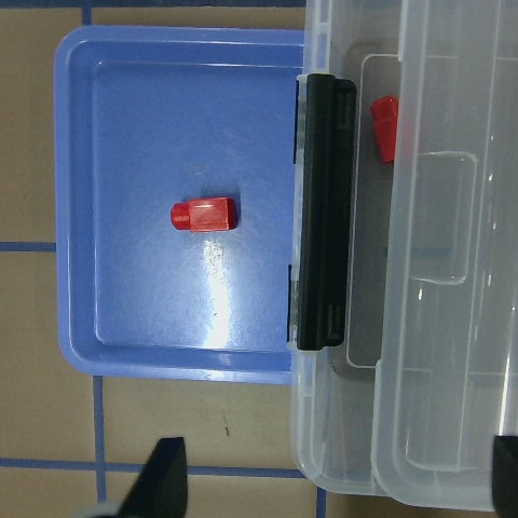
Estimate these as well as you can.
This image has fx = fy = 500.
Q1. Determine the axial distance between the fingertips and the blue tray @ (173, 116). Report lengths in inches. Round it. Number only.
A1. 14

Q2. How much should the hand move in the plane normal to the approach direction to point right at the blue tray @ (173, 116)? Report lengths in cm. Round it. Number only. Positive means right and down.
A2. [-14, -16]

